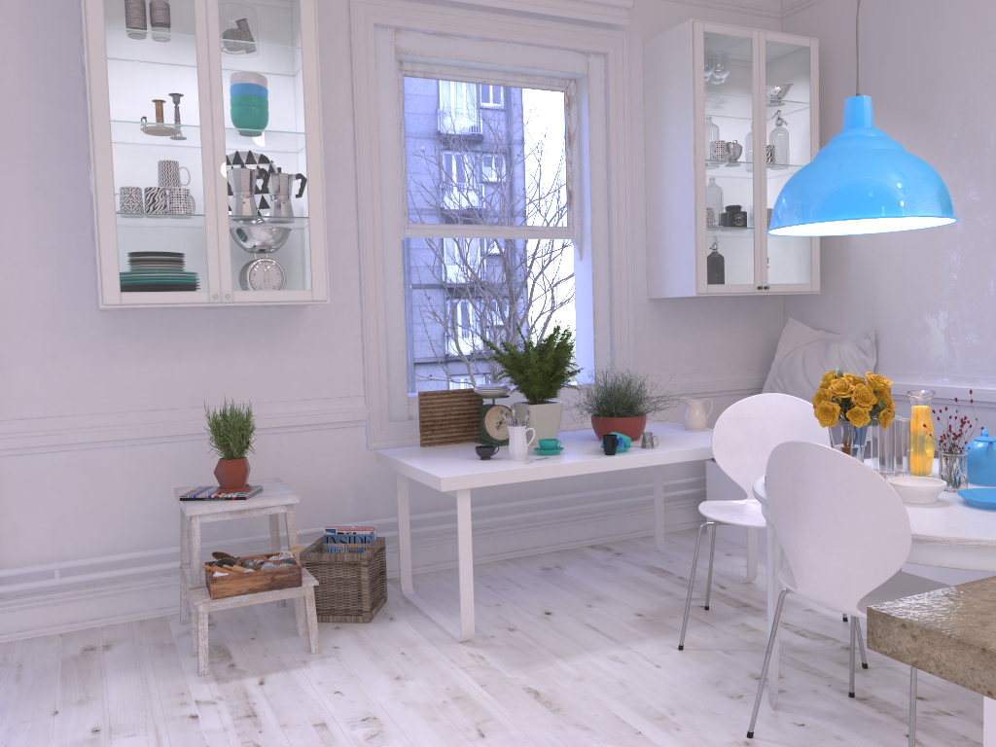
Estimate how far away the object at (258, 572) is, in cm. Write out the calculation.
Endpoints: (205, 578), (299, 563)
Physical span ≈ 33.3 cm
Apparent span = √((299 − 205)² + (578 − 563)²) = 95 px
Focal length ≈ 860 px
Distance from the camera = focal length × physical span ÷ apparent span = 860 × 33.3 ÷ 95 = 301.5 cm
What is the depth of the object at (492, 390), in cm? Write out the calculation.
Endpoints: (474, 390), (511, 390)
Physical span ≈ 16.0 cm
Apparent span = 511 − 474 = 37 px
Distance from the camera = focal length × physical span ÷ apparent span = 860 × 16.0 ÷ 37 = 371.9 cm
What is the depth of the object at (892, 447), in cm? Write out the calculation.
Endpoints: (895, 416), (895, 475)
Physical span ≈ 18.1 cm
Apparent span = 475 − 416 = 59 px
Distance from the camera = focal length × physical span ÷ apparent span = 860 × 18.1 ÷ 59 = 263.8 cm
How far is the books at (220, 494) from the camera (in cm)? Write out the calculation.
Endpoints: (182, 493), (259, 492)
Physical span ≈ 28.6 cm
Apparent span = √((259 − 182)² + (493 − 492)²) = 77 px
Distance from the camera = focal length × physical span ÷ apparent span = 860 × 28.6 ÷ 77 = 319.4 cm
